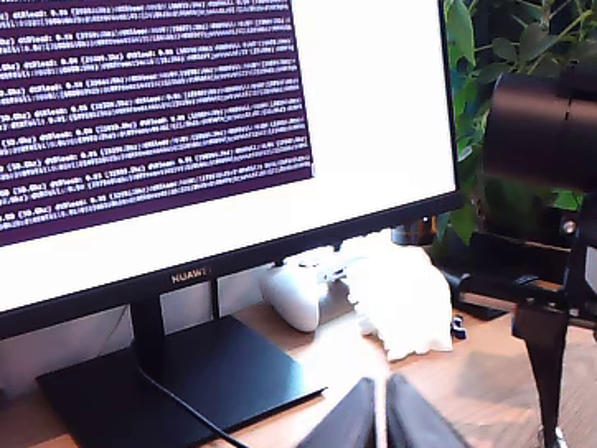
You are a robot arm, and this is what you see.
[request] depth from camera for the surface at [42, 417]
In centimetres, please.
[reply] 60.9 centimetres.
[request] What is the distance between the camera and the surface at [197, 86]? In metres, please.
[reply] 0.539 metres.
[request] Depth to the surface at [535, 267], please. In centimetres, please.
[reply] 78.4 centimetres.
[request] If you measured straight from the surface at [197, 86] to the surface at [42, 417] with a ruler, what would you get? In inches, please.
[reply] 11.5 inches.
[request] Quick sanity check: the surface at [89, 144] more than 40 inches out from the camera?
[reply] No.
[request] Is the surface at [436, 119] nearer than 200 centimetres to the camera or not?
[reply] Yes.
